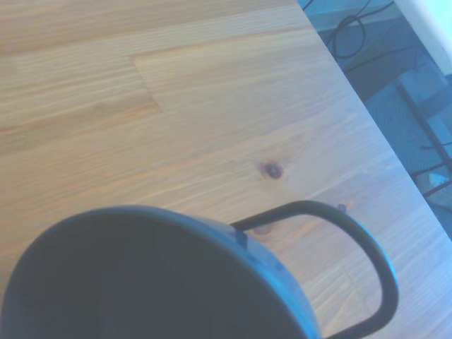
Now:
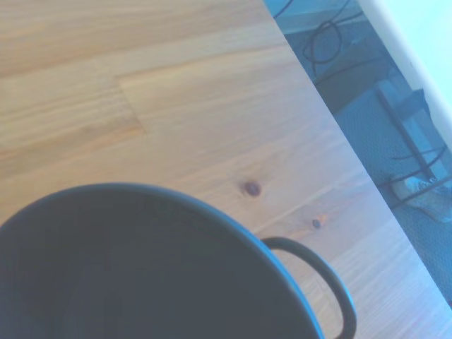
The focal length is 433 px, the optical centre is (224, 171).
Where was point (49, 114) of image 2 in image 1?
[60, 91]
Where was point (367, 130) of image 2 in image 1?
[392, 128]
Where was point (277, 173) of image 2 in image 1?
[300, 155]
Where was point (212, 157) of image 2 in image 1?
[231, 137]
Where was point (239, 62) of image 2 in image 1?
[258, 42]
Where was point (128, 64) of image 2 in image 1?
[143, 42]
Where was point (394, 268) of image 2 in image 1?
[427, 256]
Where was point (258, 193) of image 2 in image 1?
[279, 176]
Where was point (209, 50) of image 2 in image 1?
[226, 29]
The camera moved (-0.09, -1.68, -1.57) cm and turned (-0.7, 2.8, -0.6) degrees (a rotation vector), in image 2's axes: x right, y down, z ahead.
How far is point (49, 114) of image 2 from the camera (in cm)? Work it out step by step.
Match in image 1: (60, 91)
Lens distortion: small
Without the rotation = (60, 91) rotated by (0.7, -2.8, 0.6) degrees = (36, 82)
Shift in y = 82 - 114 = -32 px
Pixels from centre = 82 - 171 = -89 px
Depth = (focal length × move down - pixels from centre × move ahead) / shift = (433 × (-1.68) - (-89) × (-1.57)) / (-32) = (-727.44 - 139.73) / (-32) = -867.17 / (-32) = 27.1 cm
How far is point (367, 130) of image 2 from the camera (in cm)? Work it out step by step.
Match in image 1: (392, 128)
Lens distortion: small
Without the rotation = (392, 128) rotated by (0.7, -2.8, 0.6) degrees = (369, 125)
Shift in y = 125 - 130 = -5 px, too small to triangulate
Depth ≈ 172.2 cm
